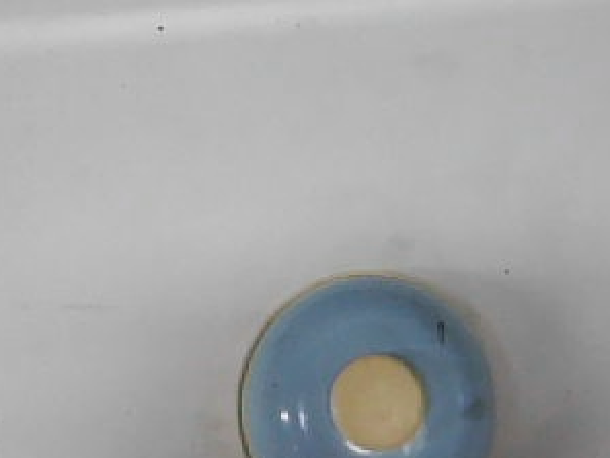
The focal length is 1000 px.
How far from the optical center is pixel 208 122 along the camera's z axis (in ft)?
0.897

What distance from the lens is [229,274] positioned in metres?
0.265

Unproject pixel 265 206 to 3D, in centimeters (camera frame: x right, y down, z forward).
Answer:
(-1.0, -0.6, 26.9)

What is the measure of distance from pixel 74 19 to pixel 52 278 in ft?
0.236

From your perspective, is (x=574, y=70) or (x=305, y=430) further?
(x=574, y=70)

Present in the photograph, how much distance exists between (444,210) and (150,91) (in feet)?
0.282

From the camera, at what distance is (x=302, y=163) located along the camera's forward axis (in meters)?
0.271

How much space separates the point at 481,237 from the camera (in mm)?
267

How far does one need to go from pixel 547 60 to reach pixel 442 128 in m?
0.036

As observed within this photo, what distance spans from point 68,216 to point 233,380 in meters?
0.061

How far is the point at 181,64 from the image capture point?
10.89 inches

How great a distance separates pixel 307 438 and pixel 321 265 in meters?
0.056

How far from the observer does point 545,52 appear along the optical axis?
0.277m

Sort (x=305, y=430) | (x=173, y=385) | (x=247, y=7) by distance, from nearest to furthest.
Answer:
(x=305, y=430)
(x=173, y=385)
(x=247, y=7)

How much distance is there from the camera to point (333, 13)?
28.0cm

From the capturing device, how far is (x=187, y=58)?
277 mm

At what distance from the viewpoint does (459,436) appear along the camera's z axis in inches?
8.84

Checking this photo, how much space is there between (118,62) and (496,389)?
0.134 metres

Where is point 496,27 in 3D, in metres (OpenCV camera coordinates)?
(0.053, -0.056, 0.278)

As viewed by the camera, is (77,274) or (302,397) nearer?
(302,397)

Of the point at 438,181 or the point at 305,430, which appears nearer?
the point at 305,430

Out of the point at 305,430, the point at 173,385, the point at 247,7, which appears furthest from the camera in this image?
the point at 247,7

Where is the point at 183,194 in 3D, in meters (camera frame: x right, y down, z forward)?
(-0.032, -0.009, 0.269)
